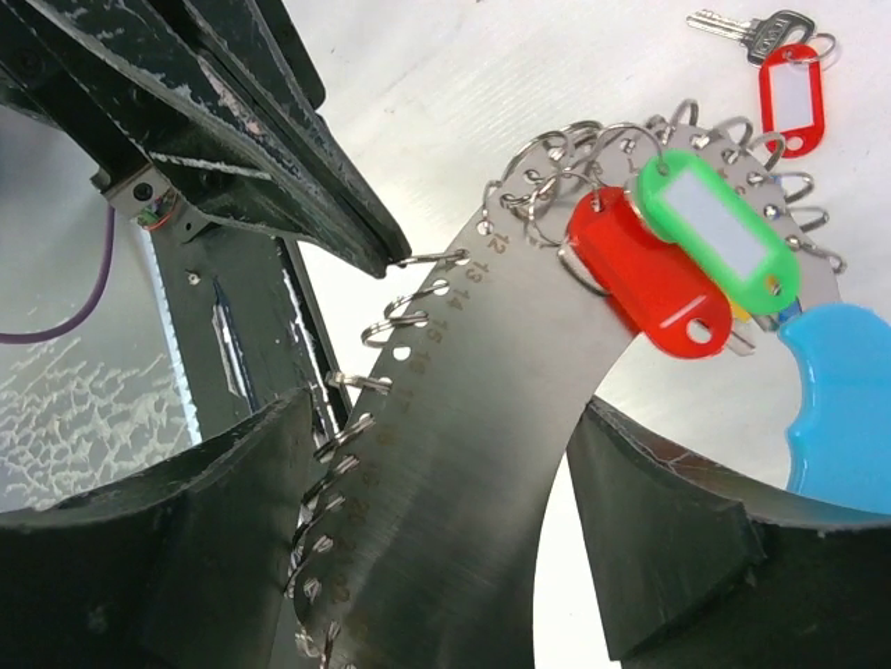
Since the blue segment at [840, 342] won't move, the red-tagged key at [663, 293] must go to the right in the image to meet it.
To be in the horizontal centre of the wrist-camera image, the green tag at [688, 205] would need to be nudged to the left.
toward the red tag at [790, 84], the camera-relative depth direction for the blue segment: farther
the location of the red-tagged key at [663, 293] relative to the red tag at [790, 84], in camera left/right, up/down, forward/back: 9.7 cm to the left, 9.7 cm down and 10.4 cm back
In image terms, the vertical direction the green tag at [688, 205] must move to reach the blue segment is down.
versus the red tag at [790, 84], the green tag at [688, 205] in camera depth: closer
